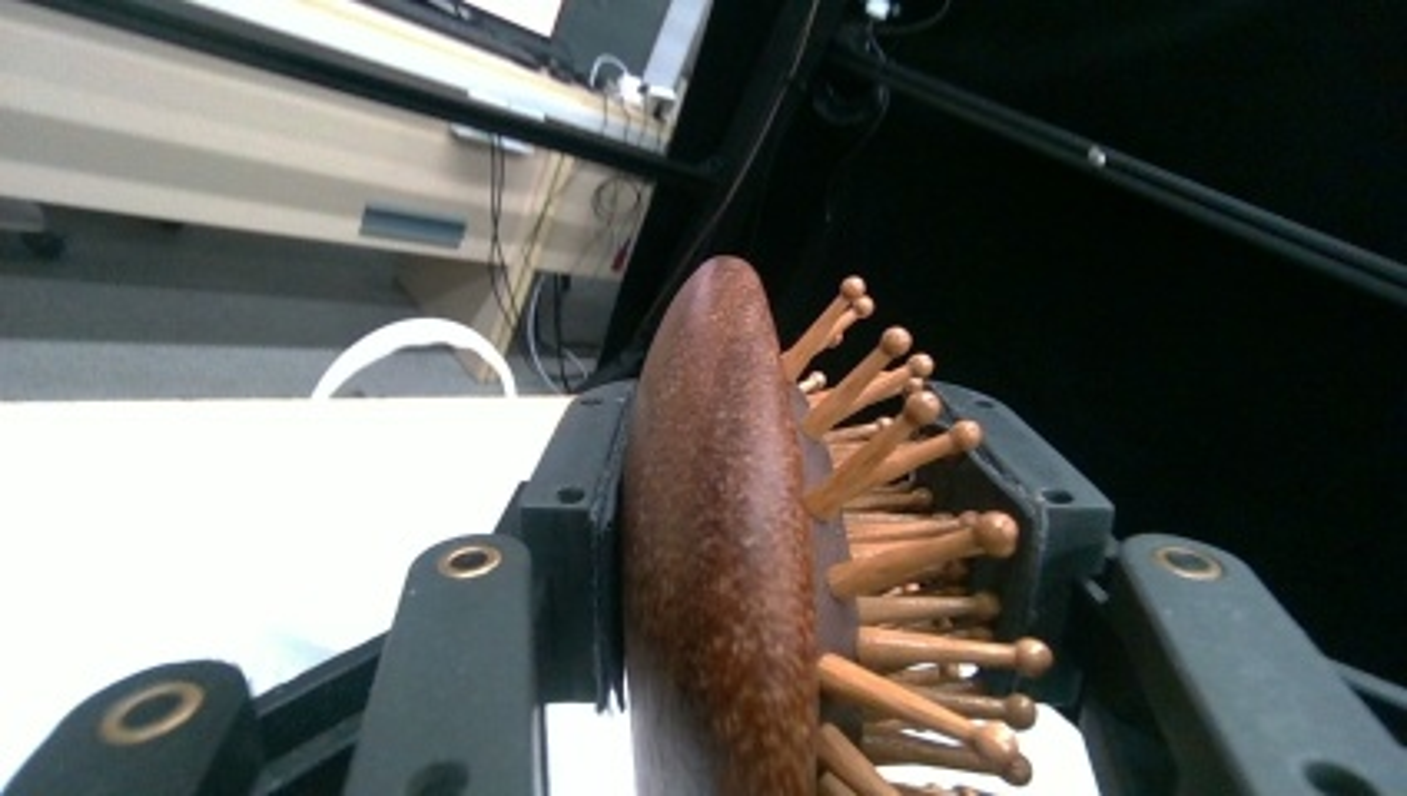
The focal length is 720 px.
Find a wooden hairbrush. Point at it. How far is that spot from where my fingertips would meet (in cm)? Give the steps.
Where the fingertips would meet: at (766, 446), depth ≈ 11.4 cm
Wooden hairbrush: at (735, 631), depth ≈ 6.5 cm
Forward = object depth - fingertip depth = 6.5 - 11.4 = -4.9 cm
Right of the fingertips ≈ -0.7 cm
Down from the fingertips ≈ 1.4 cm
Total distance = √(forward² + right² + down²) = √((-4.9)² + (-0.7)² + 1.4²) = 5.1 cm
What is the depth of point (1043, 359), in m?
1.221
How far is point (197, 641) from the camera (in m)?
0.295
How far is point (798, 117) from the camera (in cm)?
144.8
